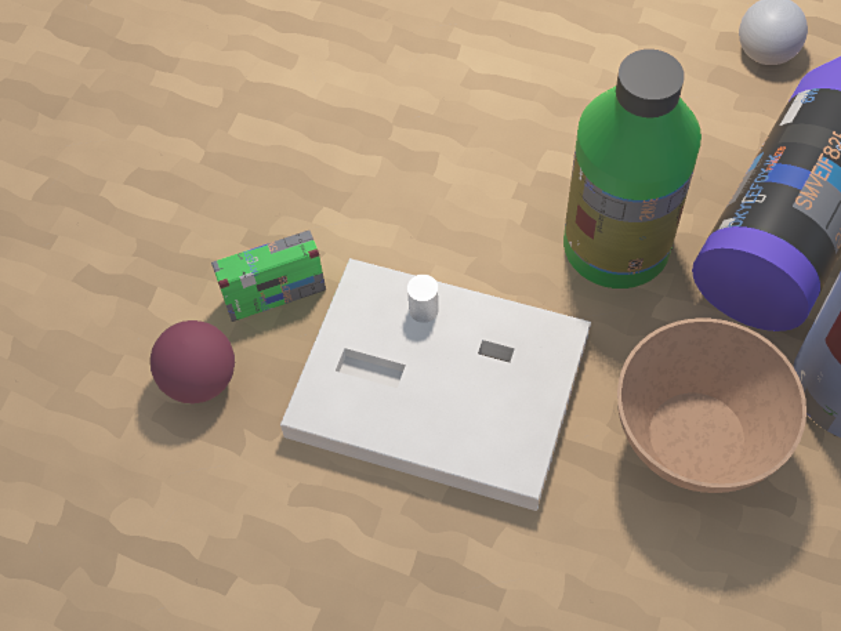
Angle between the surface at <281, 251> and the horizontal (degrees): 0 deg
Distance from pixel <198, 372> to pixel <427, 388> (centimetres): 12 centimeters
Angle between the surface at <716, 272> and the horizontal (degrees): 90 deg
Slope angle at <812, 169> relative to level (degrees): 0 deg
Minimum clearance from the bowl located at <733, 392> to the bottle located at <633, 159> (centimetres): 5 centimeters
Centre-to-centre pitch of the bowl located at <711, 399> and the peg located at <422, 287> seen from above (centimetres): 15 centimeters
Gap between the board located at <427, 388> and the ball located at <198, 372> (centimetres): 3 centimeters
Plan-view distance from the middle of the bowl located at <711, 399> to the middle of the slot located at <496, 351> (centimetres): 11 centimeters
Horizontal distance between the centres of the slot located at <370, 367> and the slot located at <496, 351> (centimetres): 7 centimeters
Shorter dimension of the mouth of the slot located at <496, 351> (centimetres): 1 centimeter
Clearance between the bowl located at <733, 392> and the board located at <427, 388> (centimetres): 3 centimeters
